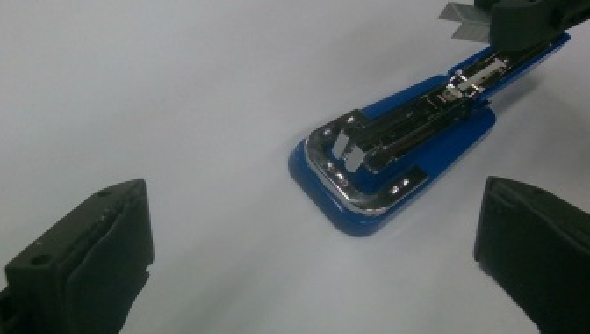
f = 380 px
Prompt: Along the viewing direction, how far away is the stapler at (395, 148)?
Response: 18 cm

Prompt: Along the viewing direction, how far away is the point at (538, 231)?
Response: 7 cm

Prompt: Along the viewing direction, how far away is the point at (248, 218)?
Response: 18 cm

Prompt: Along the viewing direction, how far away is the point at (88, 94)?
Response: 20 cm

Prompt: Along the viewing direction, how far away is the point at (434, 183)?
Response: 21 cm

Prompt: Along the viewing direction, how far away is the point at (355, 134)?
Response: 17 cm

